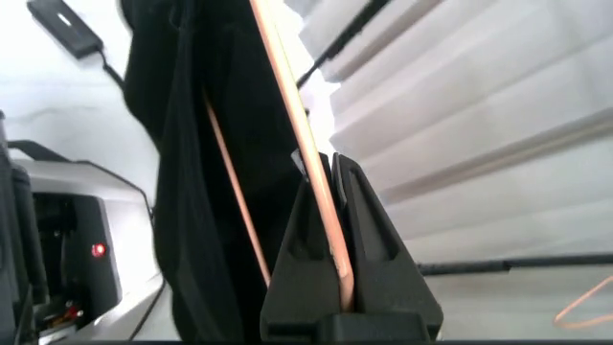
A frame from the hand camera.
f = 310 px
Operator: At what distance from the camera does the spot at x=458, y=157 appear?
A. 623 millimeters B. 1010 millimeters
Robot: B
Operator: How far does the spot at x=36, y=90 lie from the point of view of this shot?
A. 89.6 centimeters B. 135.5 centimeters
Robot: A
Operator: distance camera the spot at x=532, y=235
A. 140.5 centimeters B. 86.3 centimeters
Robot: B
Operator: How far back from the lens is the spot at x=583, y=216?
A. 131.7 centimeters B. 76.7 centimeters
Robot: B
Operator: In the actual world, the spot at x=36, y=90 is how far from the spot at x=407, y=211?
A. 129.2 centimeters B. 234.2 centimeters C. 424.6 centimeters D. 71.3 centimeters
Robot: A
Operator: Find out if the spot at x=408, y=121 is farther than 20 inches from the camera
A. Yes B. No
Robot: A
